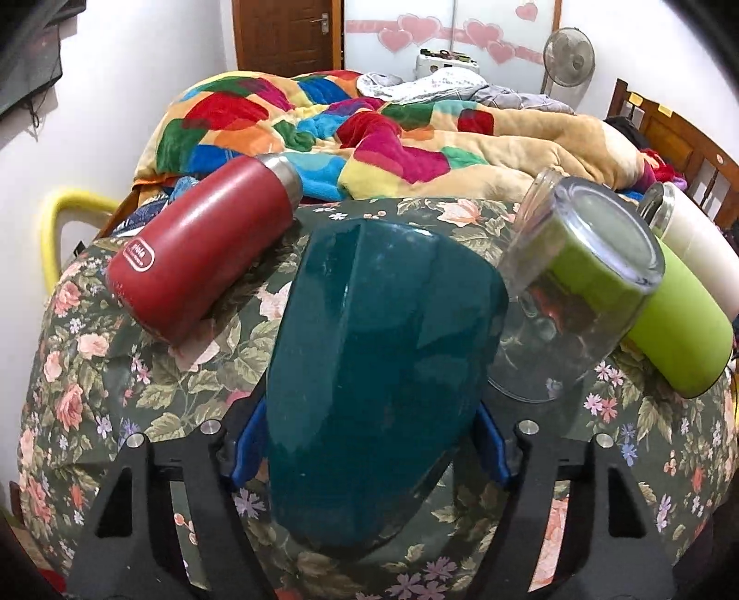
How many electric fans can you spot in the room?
Just one
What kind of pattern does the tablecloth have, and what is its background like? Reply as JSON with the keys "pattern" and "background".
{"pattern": "floral", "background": "dark"}
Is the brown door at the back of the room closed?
Yes, the brown door looks closed.
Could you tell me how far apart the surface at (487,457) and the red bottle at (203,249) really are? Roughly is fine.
144 mm.
